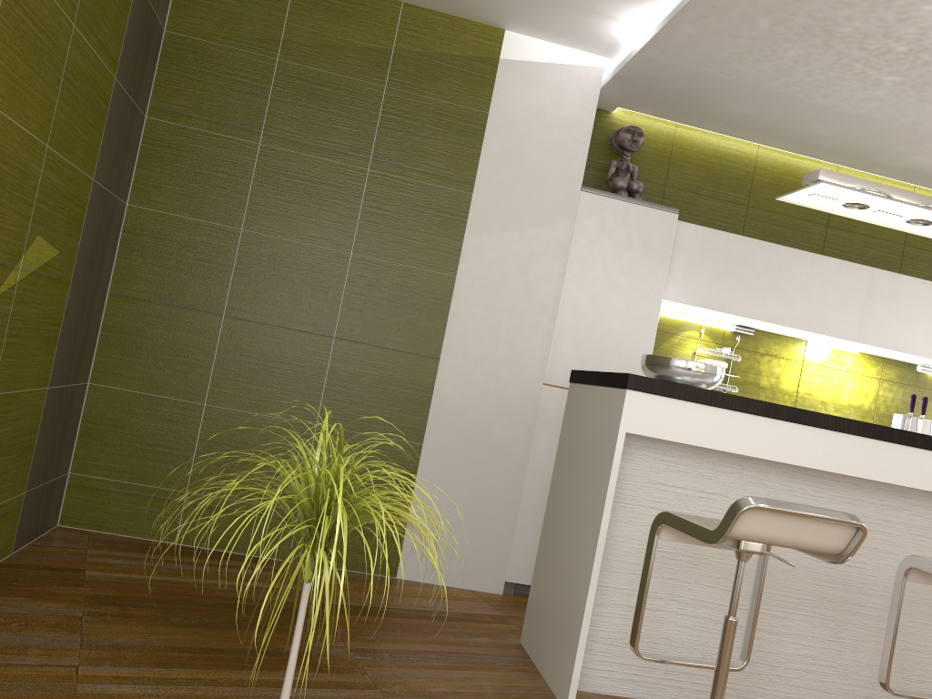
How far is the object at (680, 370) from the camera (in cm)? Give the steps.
Opposite edges: (642, 368), (724, 374)
Actual size ≈ 31.6 cm
Size in pixels = √((724 − 642)² + (374 − 368)²) = 82 px
Focal length ≈ 810 px
Depth = focal length × actual size ÷ size in pixels = 810 × 31.6 ÷ 82 = 312.1 cm
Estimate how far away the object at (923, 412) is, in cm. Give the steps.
Opposite edges: (924, 397), (919, 433)
Actual size ≈ 21.5 cm
Size in pixels = √((924 − 919)² + (433 − 397)²) = 36 px
Depth = focal length × actual size ÷ size in pixels = 810 × 21.5 ÷ 36 = 483.8 cm
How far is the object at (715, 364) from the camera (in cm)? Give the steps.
Opposite edges: (700, 359), (727, 368)
Actual size ≈ 15.9 cm
Size in pixels = √((727 − 700)² + (368 − 359)²) = 28 px
Depth = focal length × actual size ÷ size in pixels = 810 × 15.9 ÷ 28 = 460.0 cm
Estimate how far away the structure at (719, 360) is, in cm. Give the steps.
Opposite edges: (733, 331), (732, 393)
Actual size ≈ 35.7 cm
Size in pixels = √((733 − 732)² + (393 − 331)²) = 62 px
Depth = focal length × actual size ÷ size in pixels = 810 × 35.7 ÷ 62 = 466.4 cm
